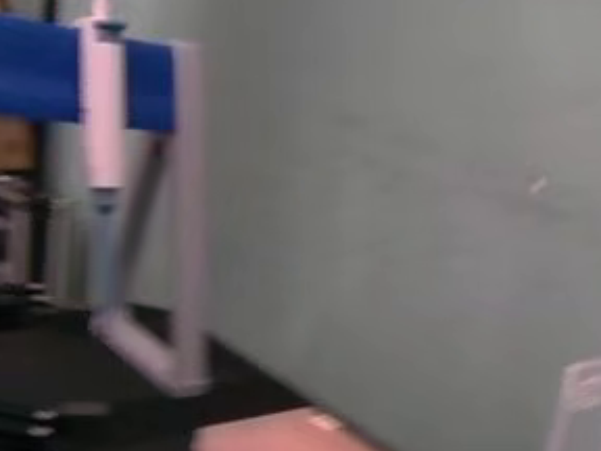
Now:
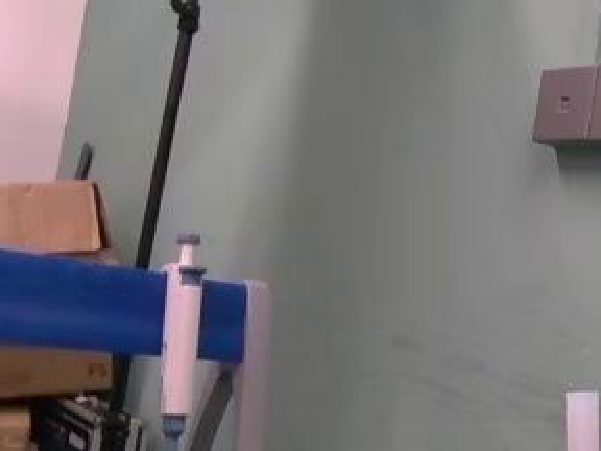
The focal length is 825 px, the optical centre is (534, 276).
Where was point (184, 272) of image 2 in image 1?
[99, 27]
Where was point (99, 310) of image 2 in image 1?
[3, 68]
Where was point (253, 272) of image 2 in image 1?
[178, 34]
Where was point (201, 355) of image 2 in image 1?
[128, 123]
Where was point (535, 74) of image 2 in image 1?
out of view
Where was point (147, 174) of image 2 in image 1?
out of view
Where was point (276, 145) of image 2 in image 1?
out of view
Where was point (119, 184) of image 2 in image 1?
out of view
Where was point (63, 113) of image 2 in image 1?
out of view
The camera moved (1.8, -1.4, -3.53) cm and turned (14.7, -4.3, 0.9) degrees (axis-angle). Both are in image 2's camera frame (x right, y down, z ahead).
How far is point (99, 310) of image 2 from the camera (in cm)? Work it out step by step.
Match in image 1: (3, 68)
Lens distortion: too large to triangulate
Depth ~ 62.9 cm
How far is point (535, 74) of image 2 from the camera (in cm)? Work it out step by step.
Match in image 1: out of view, so can't triangulate
Depth ~ 103.1 cm
